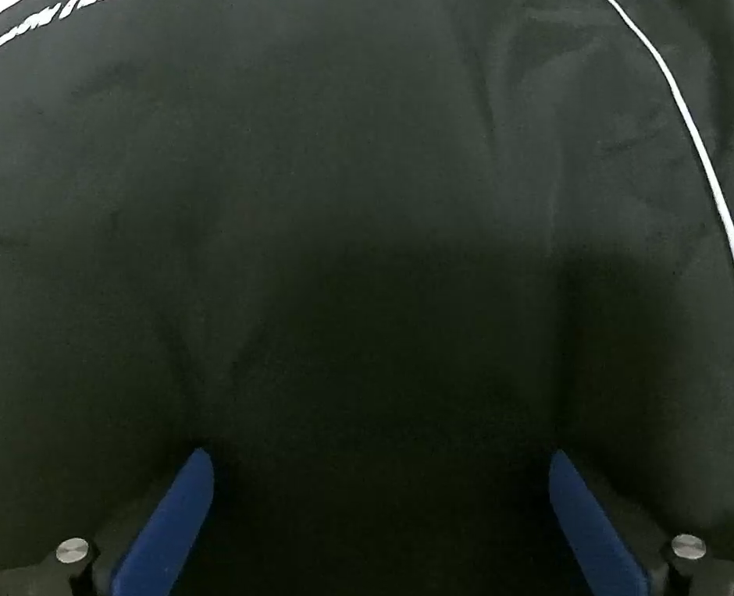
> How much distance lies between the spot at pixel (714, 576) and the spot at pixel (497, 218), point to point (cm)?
10.2 centimetres
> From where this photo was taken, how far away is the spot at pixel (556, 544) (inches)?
4.1 inches
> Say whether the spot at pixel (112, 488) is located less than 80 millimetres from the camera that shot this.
no
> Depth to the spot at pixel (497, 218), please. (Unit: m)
0.128 metres
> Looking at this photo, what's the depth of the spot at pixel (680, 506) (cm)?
9.6 centimetres
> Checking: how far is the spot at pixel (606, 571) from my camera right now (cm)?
7.3 centimetres
